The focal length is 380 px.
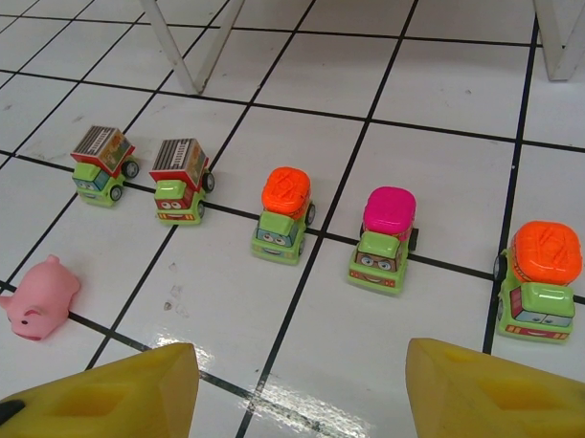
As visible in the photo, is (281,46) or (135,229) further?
(281,46)

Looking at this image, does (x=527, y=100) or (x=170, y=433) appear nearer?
(x=170, y=433)

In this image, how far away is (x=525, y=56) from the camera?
28.3 cm

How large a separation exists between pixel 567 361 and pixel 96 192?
298 millimetres

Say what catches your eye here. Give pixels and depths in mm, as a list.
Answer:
- lone pig [41, 296]: 222 mm

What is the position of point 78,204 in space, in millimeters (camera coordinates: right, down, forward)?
(-166, -11, 290)

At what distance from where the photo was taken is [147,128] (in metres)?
0.32

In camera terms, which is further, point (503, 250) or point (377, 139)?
point (377, 139)

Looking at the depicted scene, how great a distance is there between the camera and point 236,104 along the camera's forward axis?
31.7 centimetres

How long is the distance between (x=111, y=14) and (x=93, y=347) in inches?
15.93

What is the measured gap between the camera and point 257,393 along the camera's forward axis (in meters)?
0.19

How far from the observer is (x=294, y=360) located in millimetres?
197

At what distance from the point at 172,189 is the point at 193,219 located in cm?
2.4

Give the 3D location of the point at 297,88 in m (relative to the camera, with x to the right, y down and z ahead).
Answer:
(0.004, -0.108, 0.313)

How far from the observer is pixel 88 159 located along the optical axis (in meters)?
0.26

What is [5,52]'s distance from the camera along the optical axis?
450mm

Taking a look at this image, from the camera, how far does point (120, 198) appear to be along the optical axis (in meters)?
0.28

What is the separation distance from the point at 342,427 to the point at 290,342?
0.05 metres
